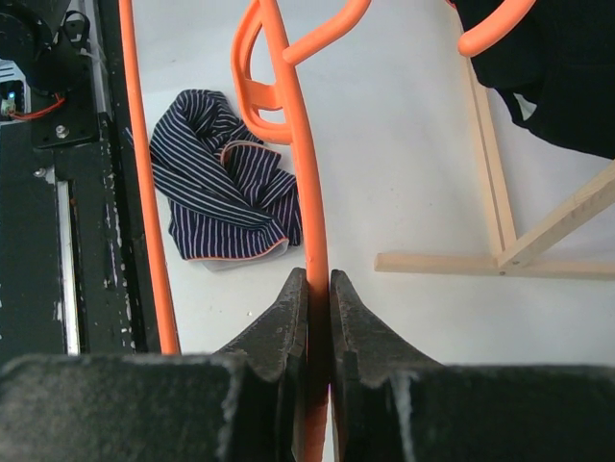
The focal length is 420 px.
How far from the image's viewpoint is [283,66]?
0.148 m

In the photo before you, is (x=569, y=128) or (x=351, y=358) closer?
(x=351, y=358)

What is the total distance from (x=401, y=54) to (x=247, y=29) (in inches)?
18.36

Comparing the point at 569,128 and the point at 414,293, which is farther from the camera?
the point at 414,293

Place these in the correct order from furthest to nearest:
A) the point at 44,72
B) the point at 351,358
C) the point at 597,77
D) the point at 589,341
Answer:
1. the point at 44,72
2. the point at 589,341
3. the point at 597,77
4. the point at 351,358

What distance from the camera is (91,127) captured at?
0.491 metres

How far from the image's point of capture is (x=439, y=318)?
0.417 metres

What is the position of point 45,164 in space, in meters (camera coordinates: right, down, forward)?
(-0.293, -0.075, 0.473)

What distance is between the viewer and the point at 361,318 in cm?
9.8

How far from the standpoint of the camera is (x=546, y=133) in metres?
0.300

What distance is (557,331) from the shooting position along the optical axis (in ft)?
1.356

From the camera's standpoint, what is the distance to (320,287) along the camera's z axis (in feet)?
0.401

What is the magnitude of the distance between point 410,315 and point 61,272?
35.5 cm

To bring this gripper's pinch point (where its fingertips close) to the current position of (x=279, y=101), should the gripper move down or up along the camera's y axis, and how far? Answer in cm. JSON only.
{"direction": "up", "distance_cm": 6.7}

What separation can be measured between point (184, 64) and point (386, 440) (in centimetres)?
58.8

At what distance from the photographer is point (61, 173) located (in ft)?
1.546

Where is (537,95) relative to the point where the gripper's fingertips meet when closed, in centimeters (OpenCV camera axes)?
(15.2, -10.9, 12.4)

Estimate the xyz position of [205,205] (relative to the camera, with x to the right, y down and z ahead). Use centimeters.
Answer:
(-10.2, -2.6, 42.1)

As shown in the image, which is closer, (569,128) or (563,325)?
(569,128)

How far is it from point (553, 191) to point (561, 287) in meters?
0.123

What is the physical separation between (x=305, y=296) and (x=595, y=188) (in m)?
0.264

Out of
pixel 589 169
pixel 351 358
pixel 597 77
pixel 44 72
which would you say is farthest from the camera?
pixel 589 169

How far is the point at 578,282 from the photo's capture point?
43.6 centimetres

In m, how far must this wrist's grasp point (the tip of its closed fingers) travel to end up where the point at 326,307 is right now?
0.044

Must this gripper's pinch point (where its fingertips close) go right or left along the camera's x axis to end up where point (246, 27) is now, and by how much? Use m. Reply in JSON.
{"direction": "left", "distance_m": 0.029}

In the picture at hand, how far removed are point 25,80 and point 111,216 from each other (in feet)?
0.768

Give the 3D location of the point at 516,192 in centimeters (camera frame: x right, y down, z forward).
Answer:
(25.0, -4.7, 48.2)
